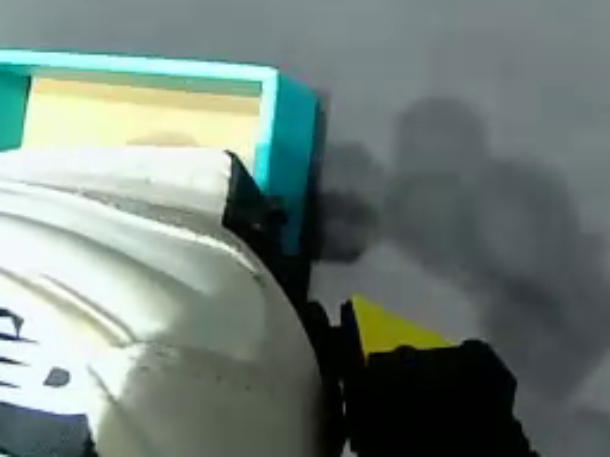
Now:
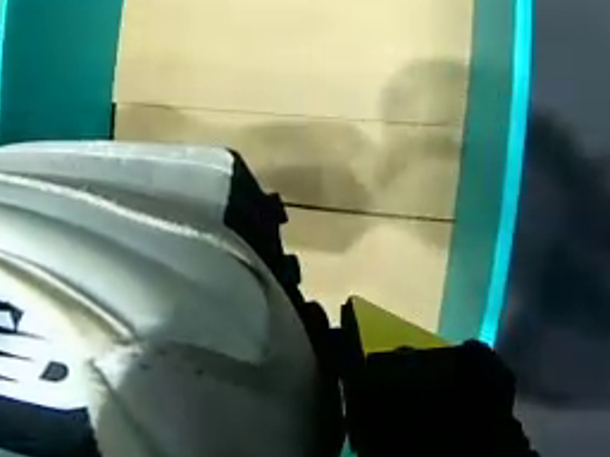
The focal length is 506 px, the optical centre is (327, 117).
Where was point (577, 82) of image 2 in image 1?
[399, 244]
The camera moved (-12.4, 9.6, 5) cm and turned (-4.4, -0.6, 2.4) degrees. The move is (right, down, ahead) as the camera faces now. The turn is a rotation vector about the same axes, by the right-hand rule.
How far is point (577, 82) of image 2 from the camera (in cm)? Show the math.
Match in image 1: (399, 244)
Lens distortion: too large to triangulate
Depth by eye ≈ 34.8 cm
